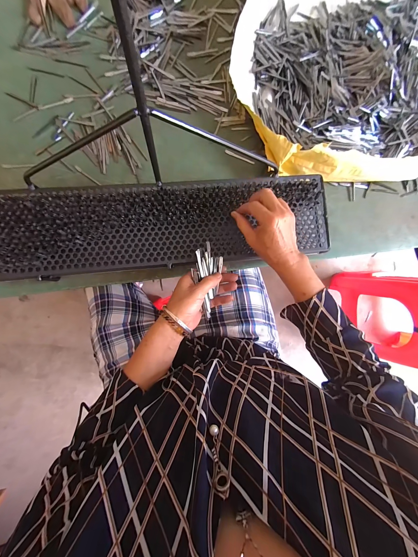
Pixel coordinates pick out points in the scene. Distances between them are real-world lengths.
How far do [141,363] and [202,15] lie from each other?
2.325 ft

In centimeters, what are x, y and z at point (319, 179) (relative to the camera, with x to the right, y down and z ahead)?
(20.9, -18.9, 40.7)

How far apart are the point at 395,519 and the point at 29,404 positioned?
1.352 metres

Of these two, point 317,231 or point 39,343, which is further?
point 39,343

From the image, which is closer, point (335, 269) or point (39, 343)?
point (39, 343)

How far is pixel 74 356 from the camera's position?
1087 millimetres

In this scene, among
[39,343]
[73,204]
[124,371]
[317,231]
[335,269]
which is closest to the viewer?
[124,371]

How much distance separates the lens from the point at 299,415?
0.246 meters

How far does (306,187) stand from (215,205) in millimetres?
174

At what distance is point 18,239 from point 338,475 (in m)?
0.500

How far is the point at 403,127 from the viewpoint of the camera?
0.479 metres

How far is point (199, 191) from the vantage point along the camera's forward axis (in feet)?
1.222

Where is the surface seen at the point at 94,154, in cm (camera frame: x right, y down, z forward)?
(-22.9, -24.9, 42.9)

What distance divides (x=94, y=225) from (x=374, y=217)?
0.595 metres

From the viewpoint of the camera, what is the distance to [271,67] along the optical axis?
446 mm

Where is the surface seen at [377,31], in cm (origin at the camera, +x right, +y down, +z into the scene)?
(34.6, -50.8, 44.0)

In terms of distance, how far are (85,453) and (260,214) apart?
1.272 feet

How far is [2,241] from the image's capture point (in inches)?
13.38

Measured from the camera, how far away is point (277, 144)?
40.4 centimetres

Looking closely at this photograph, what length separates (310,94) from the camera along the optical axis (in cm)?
45.9

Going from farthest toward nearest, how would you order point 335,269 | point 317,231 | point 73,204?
point 335,269
point 317,231
point 73,204

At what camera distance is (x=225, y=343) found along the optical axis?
1.383 feet

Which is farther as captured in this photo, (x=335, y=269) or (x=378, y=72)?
(x=335, y=269)
